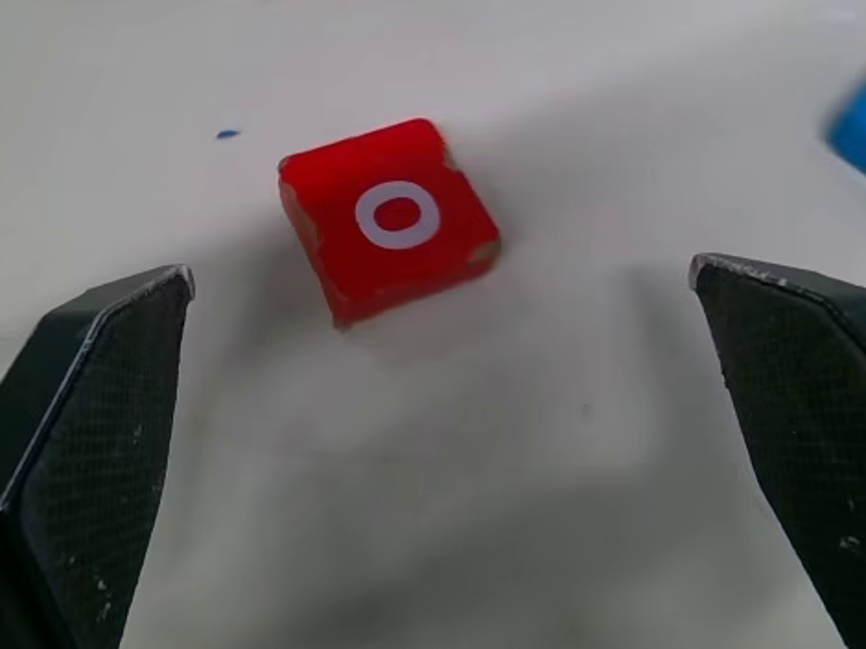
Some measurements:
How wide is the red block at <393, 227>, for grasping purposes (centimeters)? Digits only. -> 3.1
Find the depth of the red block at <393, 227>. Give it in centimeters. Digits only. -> 12.4
